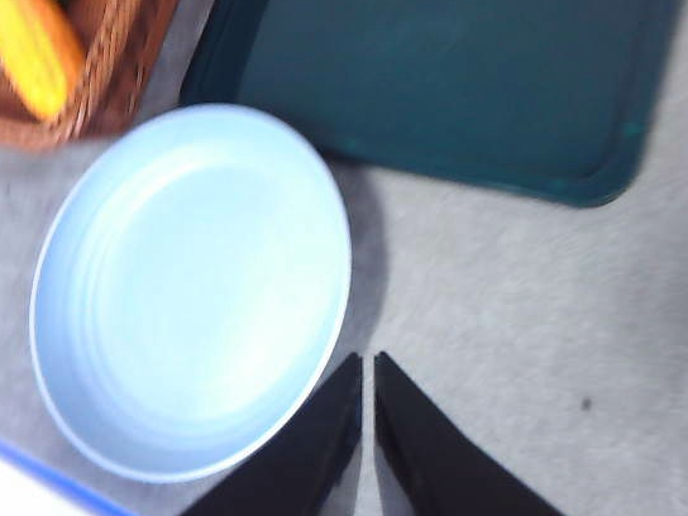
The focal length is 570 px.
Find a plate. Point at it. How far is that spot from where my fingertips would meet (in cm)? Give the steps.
Where the fingertips would meet: pixel (370, 369), depth ≈ 12.3 cm
Plate: pixel (192, 290), depth ≈ 32.5 cm
Ahead = object depth - fingertip depth = 32.5 - 12.3 = 20.2 cm
Right of the fingertips ≈ -9.9 cm
Down from the fingertips ≈ 0.3 cm
Straight-line distance = sqrt(ahead^2 + right^2 + down^2) = sqrt(20.2^2 + (-9.9)^2 + 0.3^2) = 22.5 cm
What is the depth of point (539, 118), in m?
0.279
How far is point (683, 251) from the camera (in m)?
0.245
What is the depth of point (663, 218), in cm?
25.2
